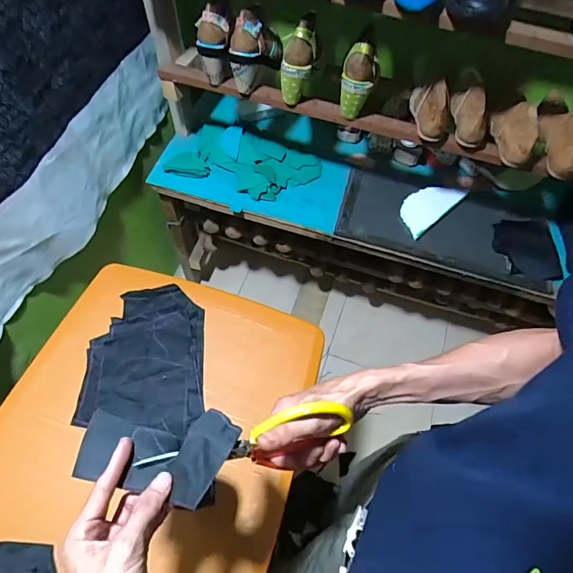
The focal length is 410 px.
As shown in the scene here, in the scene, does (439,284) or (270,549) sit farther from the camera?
(439,284)

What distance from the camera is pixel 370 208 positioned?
110.8cm

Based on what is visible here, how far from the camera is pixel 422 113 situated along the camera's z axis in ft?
2.77

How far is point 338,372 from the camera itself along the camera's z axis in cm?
153.3

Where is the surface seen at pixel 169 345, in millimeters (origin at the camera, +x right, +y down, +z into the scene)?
(-210, 105, 755)

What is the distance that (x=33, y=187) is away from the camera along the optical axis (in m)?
0.79

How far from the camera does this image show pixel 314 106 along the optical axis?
0.91 metres

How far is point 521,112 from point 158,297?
84.5cm

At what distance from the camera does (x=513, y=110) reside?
0.87m

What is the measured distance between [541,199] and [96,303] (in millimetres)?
1181

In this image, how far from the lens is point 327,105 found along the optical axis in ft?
2.95

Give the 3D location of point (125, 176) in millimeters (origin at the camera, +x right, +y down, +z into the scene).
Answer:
(-426, -295, 1091)

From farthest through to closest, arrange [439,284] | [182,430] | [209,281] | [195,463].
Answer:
1. [209,281]
2. [439,284]
3. [182,430]
4. [195,463]

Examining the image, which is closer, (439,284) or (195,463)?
(195,463)

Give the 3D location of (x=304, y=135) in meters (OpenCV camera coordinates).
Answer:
(0.054, -0.457, 1.222)

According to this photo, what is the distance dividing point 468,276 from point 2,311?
1055mm

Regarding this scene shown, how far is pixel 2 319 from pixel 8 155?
0.35 m

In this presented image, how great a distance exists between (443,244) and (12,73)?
95.2cm

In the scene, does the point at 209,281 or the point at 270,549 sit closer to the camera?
the point at 270,549

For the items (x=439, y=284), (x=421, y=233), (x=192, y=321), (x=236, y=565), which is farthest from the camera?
(x=439, y=284)

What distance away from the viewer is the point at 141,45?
0.97 metres

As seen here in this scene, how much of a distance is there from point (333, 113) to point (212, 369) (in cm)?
60.4

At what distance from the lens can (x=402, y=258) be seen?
1061mm
